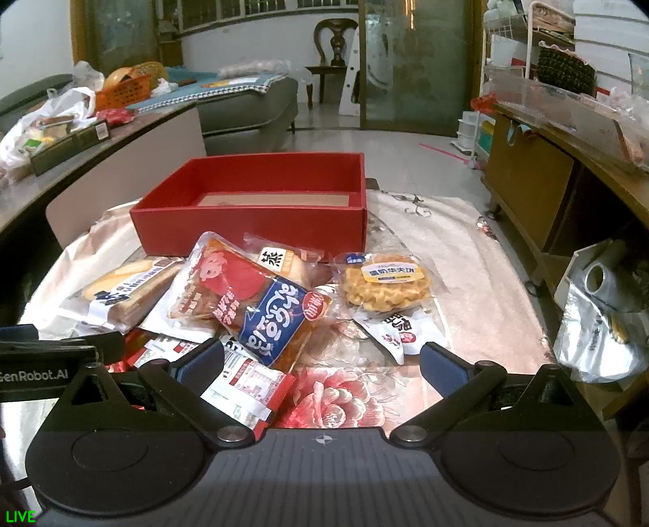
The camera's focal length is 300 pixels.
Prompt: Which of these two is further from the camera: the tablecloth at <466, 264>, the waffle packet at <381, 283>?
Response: the tablecloth

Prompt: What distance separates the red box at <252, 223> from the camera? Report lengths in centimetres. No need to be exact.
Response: about 31 cm

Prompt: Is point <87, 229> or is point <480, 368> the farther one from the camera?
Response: point <87, 229>

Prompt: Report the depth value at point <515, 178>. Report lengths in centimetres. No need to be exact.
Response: about 67 cm

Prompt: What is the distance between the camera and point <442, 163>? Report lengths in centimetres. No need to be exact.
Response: about 132 cm

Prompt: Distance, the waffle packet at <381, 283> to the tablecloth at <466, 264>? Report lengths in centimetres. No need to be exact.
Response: about 14 cm

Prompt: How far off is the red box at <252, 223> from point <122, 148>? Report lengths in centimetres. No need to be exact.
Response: about 41 cm

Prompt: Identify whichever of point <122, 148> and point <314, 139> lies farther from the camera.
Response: point <314, 139>

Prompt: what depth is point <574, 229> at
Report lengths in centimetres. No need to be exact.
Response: about 50 cm

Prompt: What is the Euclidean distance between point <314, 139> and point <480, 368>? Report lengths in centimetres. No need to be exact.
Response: about 174 cm

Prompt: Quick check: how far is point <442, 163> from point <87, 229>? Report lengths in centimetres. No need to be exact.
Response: about 142 cm

